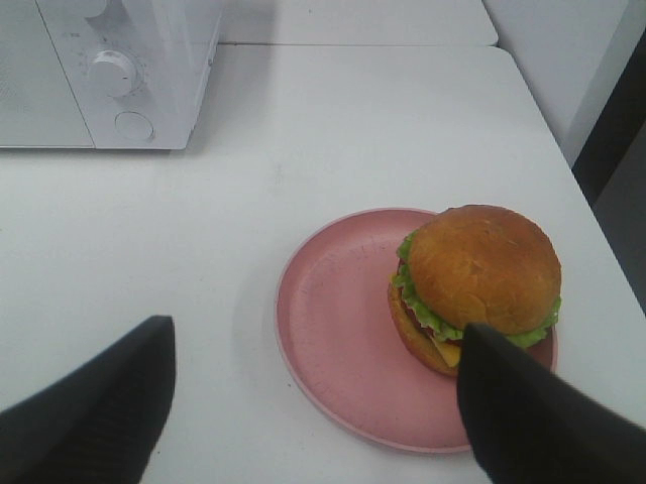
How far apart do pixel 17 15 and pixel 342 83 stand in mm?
347

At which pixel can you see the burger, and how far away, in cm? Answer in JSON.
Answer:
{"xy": [476, 287], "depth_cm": 29.1}

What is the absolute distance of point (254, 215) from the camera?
0.475 meters

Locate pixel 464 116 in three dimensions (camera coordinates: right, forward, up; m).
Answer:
(0.162, 0.581, 0.123)

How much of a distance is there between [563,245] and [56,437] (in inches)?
17.94

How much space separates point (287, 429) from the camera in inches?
13.36

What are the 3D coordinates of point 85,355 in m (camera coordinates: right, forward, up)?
(-0.177, 0.379, -0.099)

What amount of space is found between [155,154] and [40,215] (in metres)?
0.124

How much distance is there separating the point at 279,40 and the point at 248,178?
279 mm

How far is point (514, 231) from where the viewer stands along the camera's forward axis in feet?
0.979

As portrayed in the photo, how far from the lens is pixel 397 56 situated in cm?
66.7

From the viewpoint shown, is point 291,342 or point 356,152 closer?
point 291,342

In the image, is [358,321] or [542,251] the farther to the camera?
[358,321]

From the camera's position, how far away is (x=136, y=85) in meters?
0.457

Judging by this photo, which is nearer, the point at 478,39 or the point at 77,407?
the point at 77,407

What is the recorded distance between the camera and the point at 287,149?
21.29 inches

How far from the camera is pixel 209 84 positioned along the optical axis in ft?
2.053

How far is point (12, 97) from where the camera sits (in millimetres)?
464
